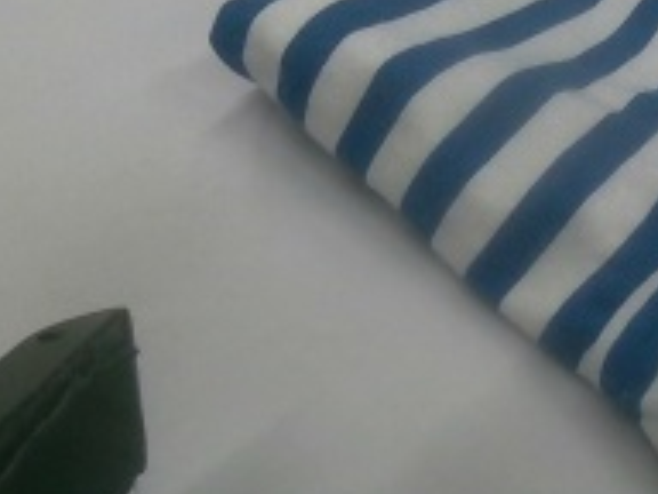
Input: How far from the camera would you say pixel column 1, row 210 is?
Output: 156 mm
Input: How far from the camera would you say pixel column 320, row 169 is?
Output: 165 mm
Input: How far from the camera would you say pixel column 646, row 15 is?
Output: 180 mm
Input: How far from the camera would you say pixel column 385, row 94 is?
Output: 152 mm
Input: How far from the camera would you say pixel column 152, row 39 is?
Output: 192 mm
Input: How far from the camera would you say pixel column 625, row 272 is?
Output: 132 mm
